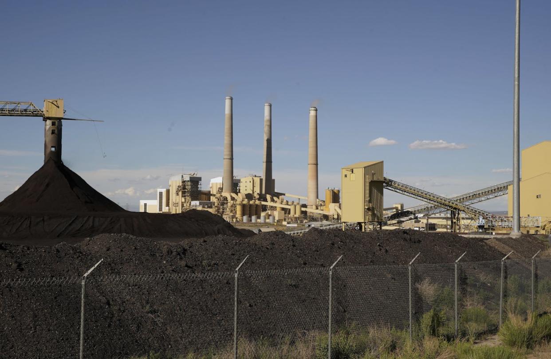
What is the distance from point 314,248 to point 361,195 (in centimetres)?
2830

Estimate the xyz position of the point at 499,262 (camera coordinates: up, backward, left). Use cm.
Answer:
(-227, -1527, -612)

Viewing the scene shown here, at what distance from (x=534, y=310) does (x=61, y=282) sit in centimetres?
1236

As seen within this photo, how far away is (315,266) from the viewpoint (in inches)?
717

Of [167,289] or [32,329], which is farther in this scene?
[167,289]

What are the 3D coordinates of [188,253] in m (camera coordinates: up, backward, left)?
(-2.18, -16.53, 2.58)

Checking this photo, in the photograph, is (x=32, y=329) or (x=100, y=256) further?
(x=100, y=256)

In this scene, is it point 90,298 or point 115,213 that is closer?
point 90,298

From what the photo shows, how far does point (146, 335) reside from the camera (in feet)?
37.8

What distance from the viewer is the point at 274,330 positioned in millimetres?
12781

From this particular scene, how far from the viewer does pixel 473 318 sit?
47.3 ft

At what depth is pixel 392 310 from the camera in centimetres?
1460

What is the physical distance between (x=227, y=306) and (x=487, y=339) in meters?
6.47

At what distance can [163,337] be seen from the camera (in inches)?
458

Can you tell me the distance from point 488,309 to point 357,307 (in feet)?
13.8

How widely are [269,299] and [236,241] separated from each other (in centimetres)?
491

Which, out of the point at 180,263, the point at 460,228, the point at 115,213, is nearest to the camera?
the point at 180,263

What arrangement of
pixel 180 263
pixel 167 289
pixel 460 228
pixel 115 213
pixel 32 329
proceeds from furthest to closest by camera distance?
1. pixel 460 228
2. pixel 115 213
3. pixel 180 263
4. pixel 167 289
5. pixel 32 329

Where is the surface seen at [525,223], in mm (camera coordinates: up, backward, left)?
(-4208, -53281, -23871)

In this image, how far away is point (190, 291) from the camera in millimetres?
12953

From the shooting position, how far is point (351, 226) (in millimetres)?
52438

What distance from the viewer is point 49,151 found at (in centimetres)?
5294

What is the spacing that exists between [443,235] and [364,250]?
8642 millimetres
